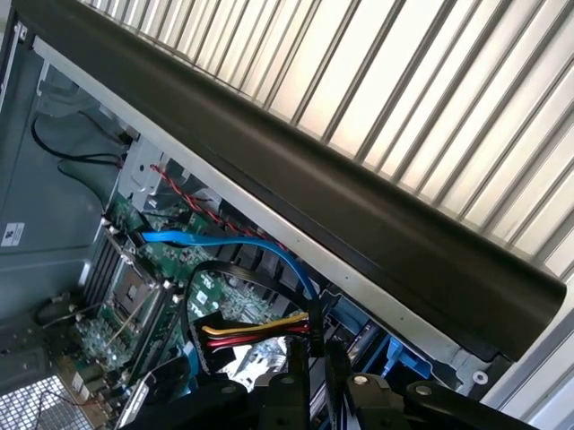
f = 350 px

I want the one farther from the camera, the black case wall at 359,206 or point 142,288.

point 142,288

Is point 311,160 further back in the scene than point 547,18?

no

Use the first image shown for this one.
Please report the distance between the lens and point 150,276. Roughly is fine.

43 centimeters

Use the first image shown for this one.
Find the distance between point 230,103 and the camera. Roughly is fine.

19 centimeters

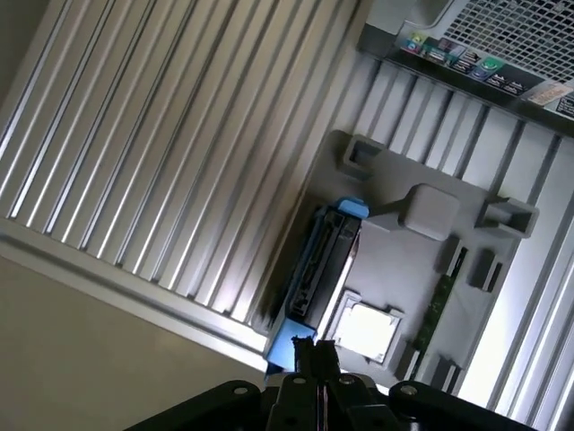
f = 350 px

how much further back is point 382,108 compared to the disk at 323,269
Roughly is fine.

16 centimeters

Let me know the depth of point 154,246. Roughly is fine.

36 centimeters

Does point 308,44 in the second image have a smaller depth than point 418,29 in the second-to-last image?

no

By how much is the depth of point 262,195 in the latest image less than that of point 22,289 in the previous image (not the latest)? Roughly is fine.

9 centimeters

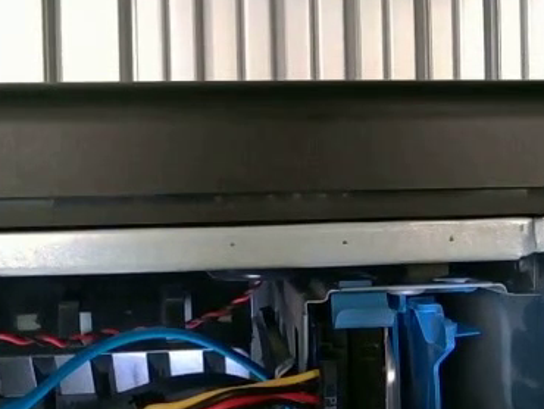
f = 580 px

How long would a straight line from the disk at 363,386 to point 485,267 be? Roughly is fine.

5 centimeters

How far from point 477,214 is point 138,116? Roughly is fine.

9 centimeters

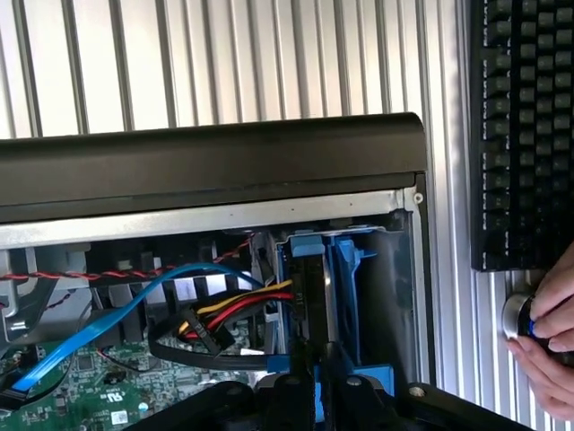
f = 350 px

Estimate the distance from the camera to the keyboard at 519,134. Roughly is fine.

32 centimeters

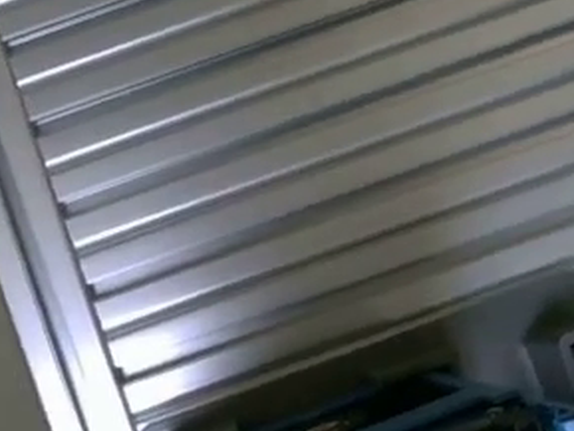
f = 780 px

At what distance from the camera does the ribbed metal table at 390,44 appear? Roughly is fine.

37 centimeters

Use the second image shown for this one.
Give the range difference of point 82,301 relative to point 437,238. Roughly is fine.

15 centimeters

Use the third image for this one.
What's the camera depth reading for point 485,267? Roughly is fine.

16 centimeters

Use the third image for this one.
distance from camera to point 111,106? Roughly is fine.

15 centimeters

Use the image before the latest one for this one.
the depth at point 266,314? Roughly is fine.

23 centimeters

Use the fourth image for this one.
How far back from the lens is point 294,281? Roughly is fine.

18 centimeters

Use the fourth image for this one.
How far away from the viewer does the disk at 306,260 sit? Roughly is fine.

18 centimeters

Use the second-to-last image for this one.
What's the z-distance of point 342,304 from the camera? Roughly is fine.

22 centimeters

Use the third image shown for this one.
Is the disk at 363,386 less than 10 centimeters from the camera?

no

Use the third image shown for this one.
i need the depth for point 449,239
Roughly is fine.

15 centimeters

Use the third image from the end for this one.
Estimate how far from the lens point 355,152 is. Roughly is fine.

15 centimeters

